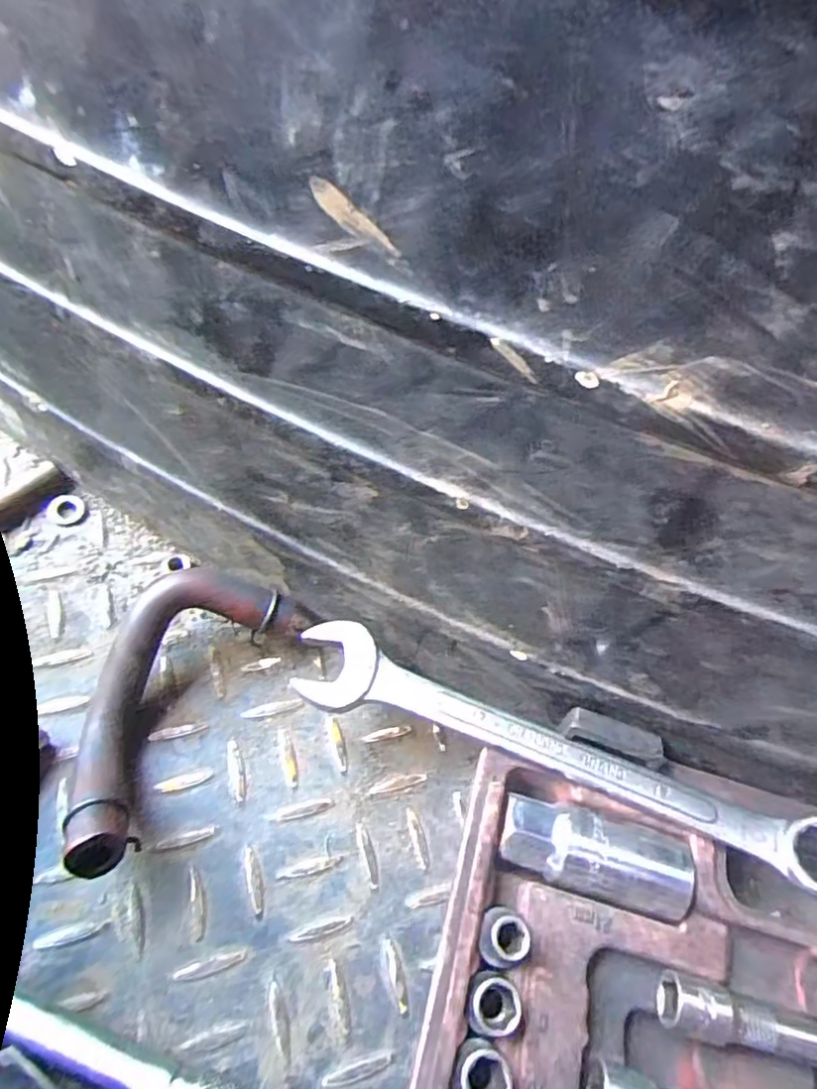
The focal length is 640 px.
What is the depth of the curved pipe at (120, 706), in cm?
23.5
